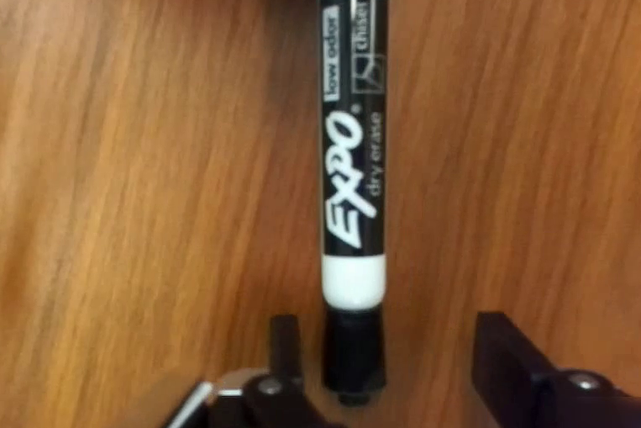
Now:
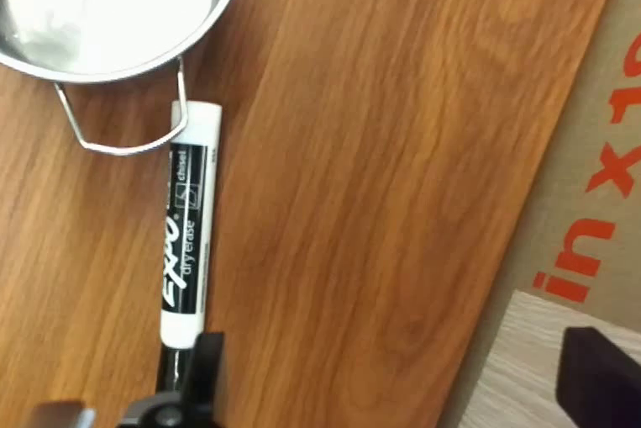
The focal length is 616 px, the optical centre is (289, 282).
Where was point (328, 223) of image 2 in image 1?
[532, 105]
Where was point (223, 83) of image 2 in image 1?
out of view
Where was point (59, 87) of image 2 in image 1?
out of view
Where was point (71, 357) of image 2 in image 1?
[183, 340]
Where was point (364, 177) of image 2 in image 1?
[583, 29]
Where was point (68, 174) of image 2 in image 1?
[153, 73]
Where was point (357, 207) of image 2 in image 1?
[574, 76]
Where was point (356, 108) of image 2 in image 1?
out of view
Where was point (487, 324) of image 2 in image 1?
out of view
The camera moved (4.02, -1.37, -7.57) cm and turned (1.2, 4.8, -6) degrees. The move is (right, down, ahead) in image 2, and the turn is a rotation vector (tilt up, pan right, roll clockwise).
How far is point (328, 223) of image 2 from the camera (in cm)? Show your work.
In image 1: (532, 105)
Lens distortion: small
Corrected for the turn = (532, 105) rotated by (-1.2, -4.8, 6) degrees = (489, 147)
Disparity in x = 489 - 328 = 161 px
Pixels from centre = 489 - 289 = 200 px
Depth = (focal length * move right - pixels from centre * move ahead) / disparity = (616 * 4.02 - 200 * (-7.57)) / 161 = (2476.32 - (-1514)) / 161 = 3990.32 / 161 = 24.8 cm
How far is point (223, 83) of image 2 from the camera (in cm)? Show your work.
In image 1: out of view, so can't triangulate
Depth: about 23.1 cm
